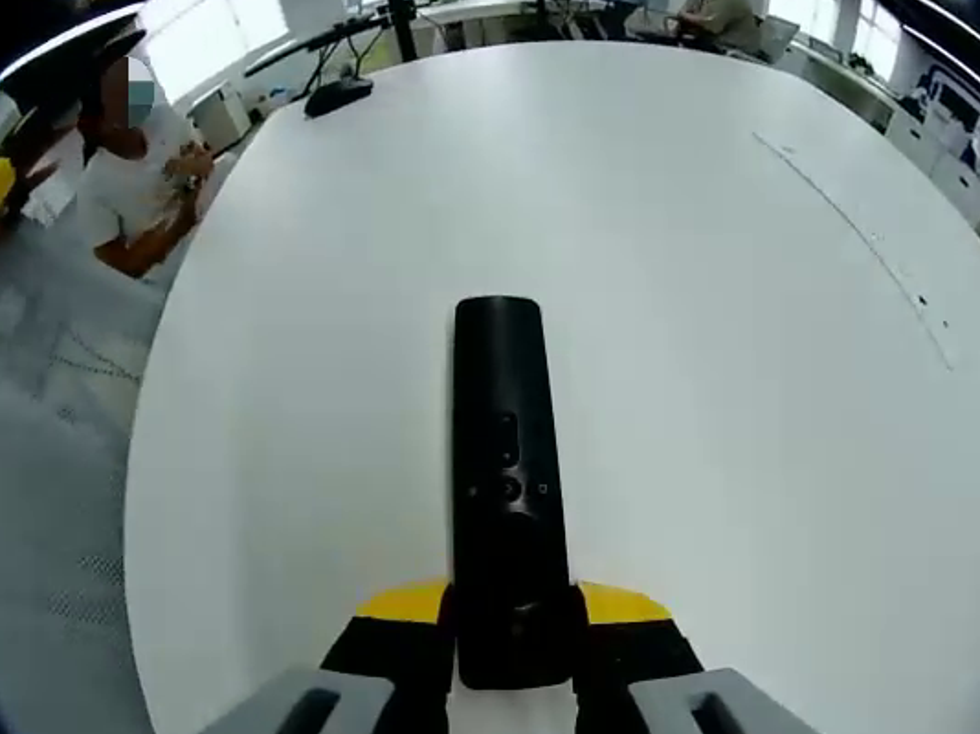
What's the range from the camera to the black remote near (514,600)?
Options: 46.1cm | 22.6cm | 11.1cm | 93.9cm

11.1cm

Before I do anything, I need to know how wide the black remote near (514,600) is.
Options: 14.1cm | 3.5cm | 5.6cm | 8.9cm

3.5cm

